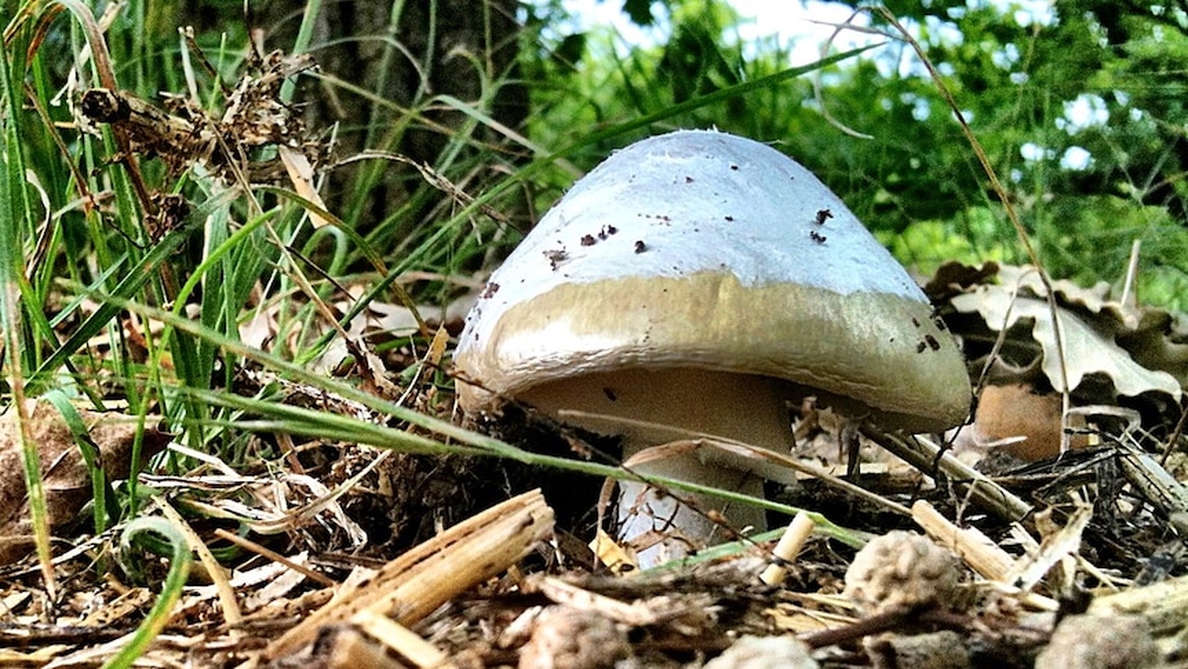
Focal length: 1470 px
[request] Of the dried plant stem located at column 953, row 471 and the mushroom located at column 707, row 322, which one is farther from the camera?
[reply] the dried plant stem
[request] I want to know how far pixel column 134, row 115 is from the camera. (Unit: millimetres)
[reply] 235 mm
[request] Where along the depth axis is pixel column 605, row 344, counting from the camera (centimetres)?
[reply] 21.7 cm
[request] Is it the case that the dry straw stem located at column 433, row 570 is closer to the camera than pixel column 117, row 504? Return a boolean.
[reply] true
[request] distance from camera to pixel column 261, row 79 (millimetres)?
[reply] 240 mm
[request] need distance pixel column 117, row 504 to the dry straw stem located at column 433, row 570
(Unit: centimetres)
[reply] 7.6 cm
